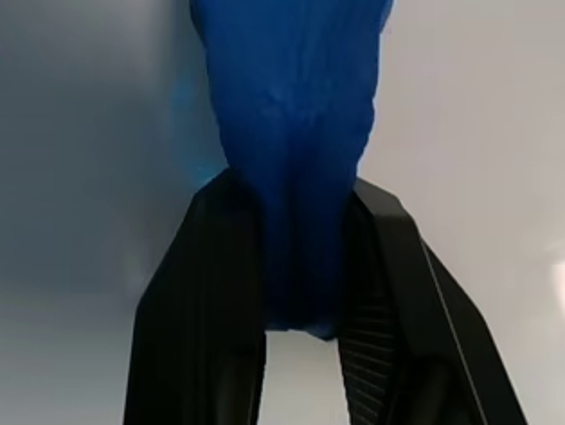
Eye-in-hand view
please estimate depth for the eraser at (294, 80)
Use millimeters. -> That's 121mm.
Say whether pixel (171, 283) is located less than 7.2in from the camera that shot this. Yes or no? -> yes
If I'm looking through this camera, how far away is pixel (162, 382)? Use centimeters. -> Approximately 8.0cm.
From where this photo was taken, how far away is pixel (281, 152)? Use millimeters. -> Looks like 118mm.
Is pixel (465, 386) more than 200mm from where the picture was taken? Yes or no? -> no
